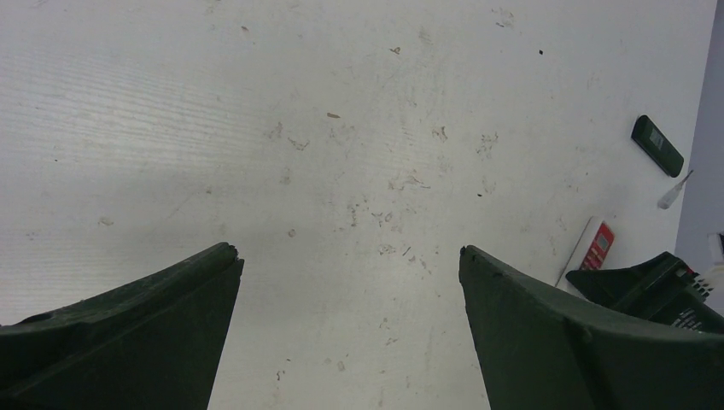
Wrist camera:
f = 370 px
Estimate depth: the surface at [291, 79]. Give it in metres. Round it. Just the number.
0.31
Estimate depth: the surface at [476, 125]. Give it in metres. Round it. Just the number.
0.41
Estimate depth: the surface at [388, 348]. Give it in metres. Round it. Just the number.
0.39
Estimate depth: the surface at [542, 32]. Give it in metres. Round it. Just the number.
0.45
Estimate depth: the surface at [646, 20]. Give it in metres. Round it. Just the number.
0.55
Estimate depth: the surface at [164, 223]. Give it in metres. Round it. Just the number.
0.28
